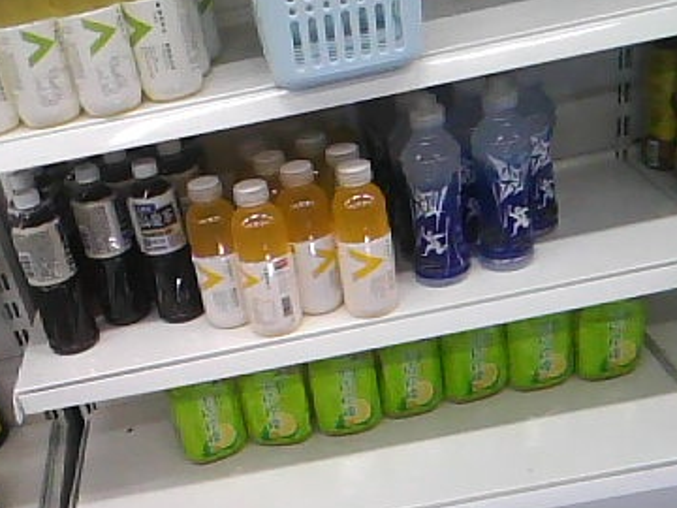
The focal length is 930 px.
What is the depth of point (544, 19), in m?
0.998
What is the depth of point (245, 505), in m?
1.293
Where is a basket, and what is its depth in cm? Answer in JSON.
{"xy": [331, 27], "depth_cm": 90.8}
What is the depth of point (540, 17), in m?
1.007
